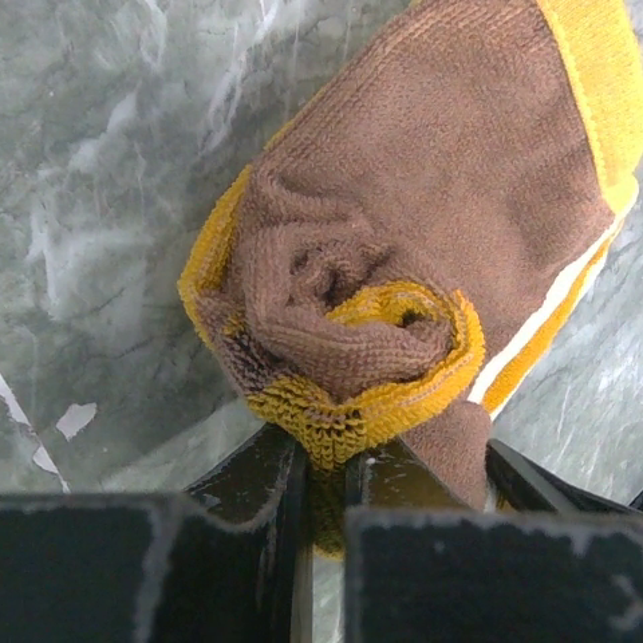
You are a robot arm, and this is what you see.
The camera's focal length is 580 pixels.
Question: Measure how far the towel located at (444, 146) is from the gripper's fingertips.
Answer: 67 millimeters, roughly.

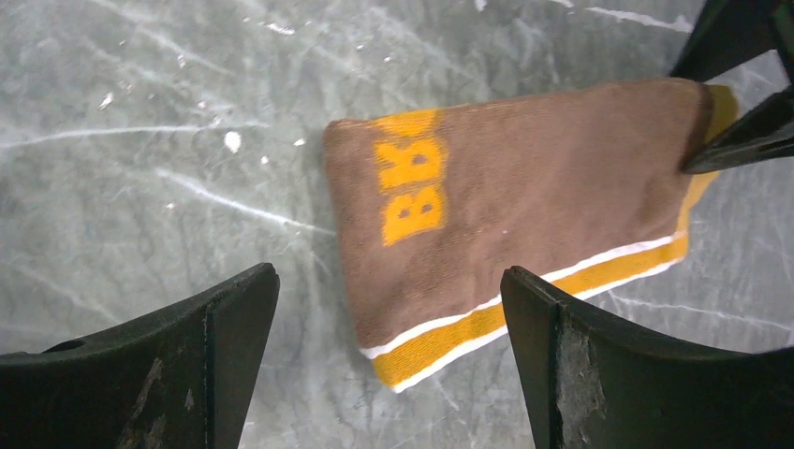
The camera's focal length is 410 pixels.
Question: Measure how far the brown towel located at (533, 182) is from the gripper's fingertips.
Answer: 110 millimeters, roughly.

